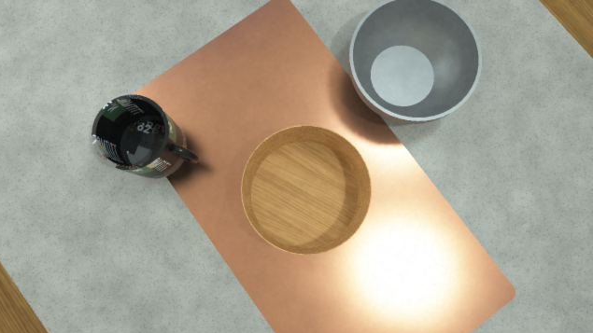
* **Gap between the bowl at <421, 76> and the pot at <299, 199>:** 0.058 m
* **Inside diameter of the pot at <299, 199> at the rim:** 0.154 m
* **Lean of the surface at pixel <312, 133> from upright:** 3°
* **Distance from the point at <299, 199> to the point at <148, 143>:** 0.223 m
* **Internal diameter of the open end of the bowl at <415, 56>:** 0.160 m
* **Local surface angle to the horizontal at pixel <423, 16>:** 69°
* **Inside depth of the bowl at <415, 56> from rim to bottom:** 0.069 m
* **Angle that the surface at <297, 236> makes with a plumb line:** 90°
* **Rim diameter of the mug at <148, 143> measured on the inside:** 0.081 m
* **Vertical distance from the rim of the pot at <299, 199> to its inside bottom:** 0.074 m
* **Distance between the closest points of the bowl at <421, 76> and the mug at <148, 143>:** 0.219 m
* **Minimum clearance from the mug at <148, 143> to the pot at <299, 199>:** 0.064 m
